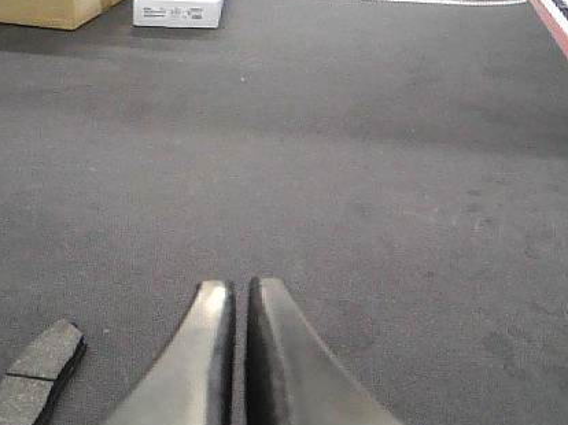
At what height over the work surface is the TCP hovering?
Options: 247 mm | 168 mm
247 mm
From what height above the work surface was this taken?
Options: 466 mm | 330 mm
330 mm
